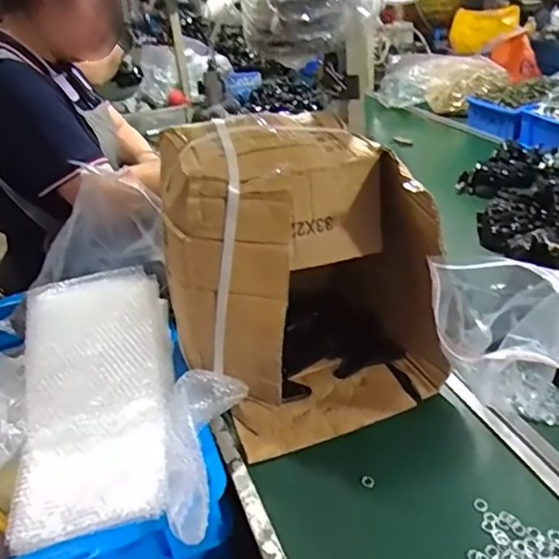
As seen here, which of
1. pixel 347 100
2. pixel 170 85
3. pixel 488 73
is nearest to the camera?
pixel 347 100

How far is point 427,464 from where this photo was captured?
60.6 cm

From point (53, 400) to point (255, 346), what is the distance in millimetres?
235

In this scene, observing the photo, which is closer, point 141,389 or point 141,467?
point 141,467

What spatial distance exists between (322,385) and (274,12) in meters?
0.452

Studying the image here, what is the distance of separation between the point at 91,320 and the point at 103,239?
0.150 metres

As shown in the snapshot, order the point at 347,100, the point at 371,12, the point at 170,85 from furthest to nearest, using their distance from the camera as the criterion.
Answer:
the point at 170,85, the point at 347,100, the point at 371,12

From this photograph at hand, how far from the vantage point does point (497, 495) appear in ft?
1.848

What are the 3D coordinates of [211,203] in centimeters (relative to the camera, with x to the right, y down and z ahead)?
(-7.3, -8.0, 59.3)

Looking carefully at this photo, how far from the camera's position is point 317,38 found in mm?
647

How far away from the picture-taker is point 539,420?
641 mm

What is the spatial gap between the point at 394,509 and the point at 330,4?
56.3cm

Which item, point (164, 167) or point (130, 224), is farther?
point (130, 224)

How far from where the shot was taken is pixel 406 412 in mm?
673

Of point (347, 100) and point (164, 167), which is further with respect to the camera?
point (347, 100)

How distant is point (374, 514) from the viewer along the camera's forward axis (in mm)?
569

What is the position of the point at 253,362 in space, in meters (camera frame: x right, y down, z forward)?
(-0.030, 0.095, 0.643)

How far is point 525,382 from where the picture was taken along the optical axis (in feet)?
2.221

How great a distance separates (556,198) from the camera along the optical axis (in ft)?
3.316

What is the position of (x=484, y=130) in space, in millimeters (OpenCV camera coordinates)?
(573, -417, 1562)

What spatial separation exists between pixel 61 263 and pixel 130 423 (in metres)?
0.287

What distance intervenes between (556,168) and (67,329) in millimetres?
1027

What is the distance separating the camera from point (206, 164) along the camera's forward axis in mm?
585
